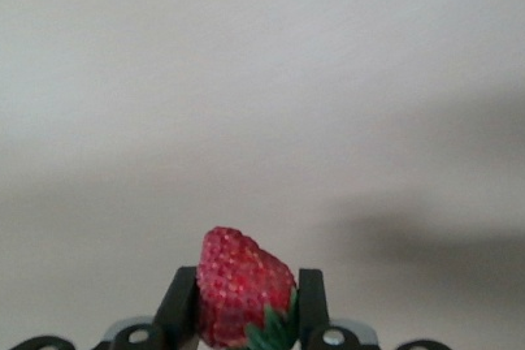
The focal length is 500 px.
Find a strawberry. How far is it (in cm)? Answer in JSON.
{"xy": [246, 285], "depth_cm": 13.8}
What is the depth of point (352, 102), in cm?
22.7
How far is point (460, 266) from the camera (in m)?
0.22
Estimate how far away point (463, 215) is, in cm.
21.6
